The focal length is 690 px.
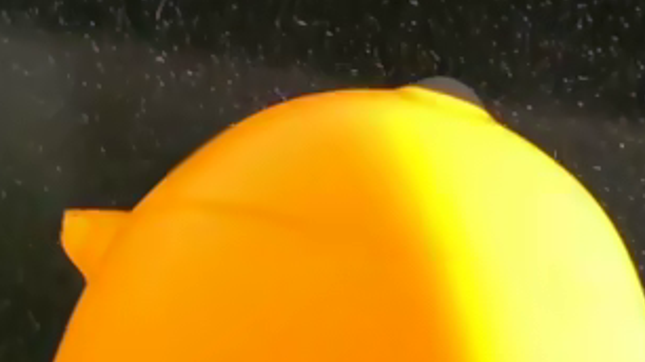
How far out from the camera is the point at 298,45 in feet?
0.73

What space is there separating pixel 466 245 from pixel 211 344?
0.03m

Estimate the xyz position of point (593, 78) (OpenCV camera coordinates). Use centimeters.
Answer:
(8.4, -3.1, 22.1)

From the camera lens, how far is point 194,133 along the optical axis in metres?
0.21

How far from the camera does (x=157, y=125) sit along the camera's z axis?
8.19 inches

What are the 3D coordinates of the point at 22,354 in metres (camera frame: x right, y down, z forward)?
(-0.080, 0.046, 0.175)

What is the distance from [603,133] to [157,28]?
144mm

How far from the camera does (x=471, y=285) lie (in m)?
0.07

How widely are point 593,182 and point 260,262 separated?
0.526 feet

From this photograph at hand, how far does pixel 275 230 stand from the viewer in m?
0.07

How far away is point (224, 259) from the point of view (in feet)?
0.23

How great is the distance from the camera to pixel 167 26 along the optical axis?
0.22 metres

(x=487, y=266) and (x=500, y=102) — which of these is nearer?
(x=487, y=266)

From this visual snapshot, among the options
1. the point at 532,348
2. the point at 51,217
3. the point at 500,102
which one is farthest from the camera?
the point at 500,102

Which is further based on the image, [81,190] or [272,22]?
[272,22]

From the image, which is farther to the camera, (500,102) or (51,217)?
(500,102)

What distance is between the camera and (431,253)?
69 millimetres

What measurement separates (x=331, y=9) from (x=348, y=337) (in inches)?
7.05

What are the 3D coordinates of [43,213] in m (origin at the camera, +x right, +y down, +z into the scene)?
(-0.081, 0.009, 0.193)

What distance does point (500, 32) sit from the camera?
228mm

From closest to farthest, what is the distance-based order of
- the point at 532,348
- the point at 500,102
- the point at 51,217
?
the point at 532,348 → the point at 51,217 → the point at 500,102

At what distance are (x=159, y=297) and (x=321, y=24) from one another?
0.555 ft

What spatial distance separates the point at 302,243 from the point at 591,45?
18.6 cm
